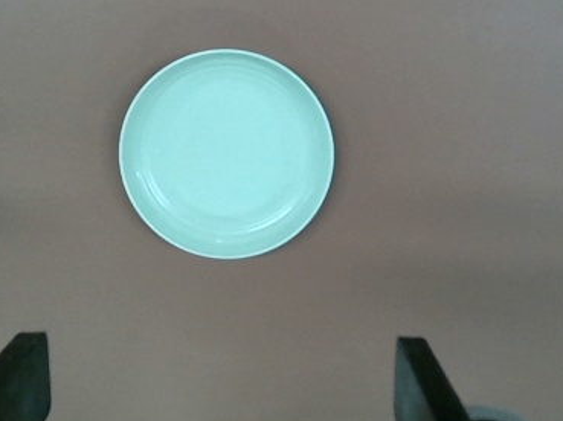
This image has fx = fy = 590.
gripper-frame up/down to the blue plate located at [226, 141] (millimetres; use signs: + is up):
8
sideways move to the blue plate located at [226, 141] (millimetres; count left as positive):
23
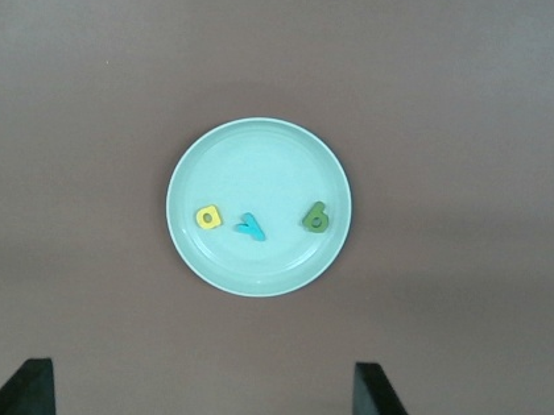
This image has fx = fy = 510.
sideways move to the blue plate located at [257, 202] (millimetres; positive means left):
-32
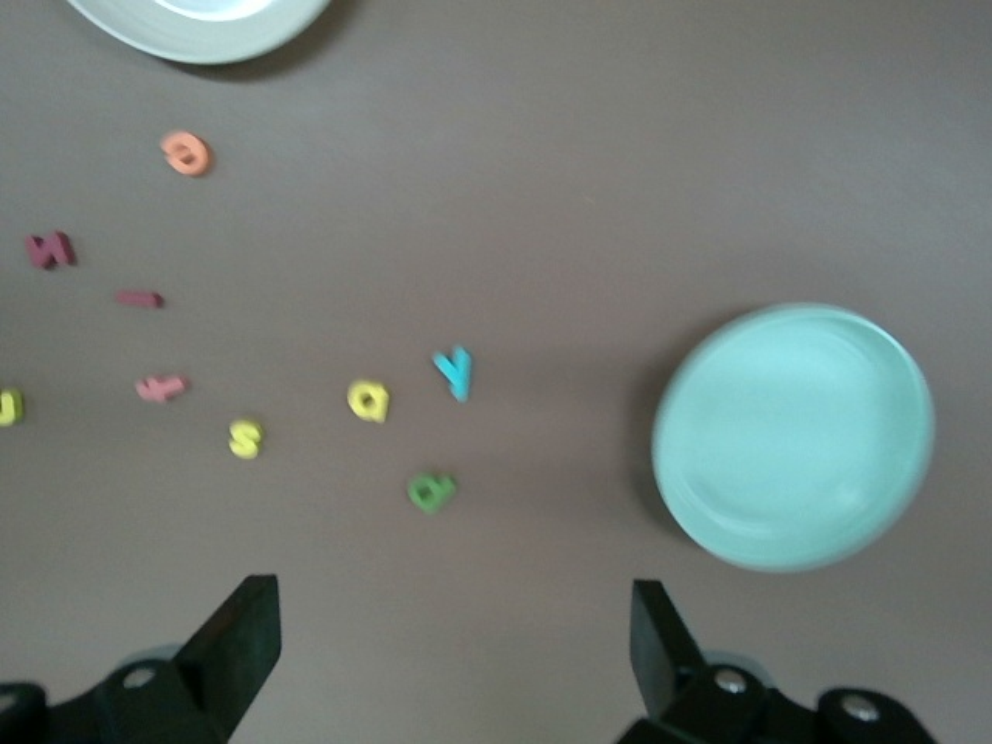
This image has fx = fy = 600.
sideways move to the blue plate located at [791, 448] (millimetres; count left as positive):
-233
